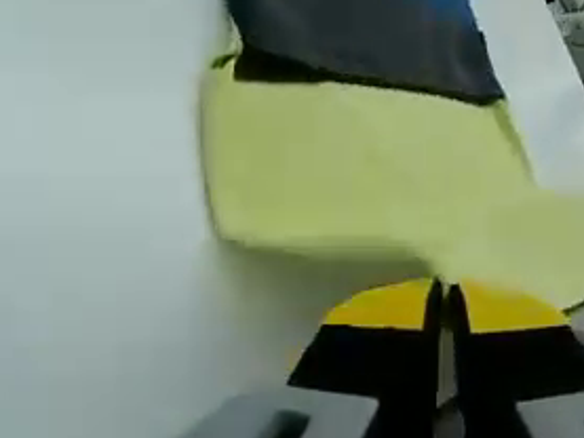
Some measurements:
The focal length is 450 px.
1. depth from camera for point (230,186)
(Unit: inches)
Depth: 9.4 inches.
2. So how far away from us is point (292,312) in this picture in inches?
I'd estimate 9.4 inches.
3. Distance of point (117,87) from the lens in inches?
8.3 inches from the camera.
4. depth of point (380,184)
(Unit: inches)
Close to 11.7 inches.
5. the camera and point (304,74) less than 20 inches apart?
yes
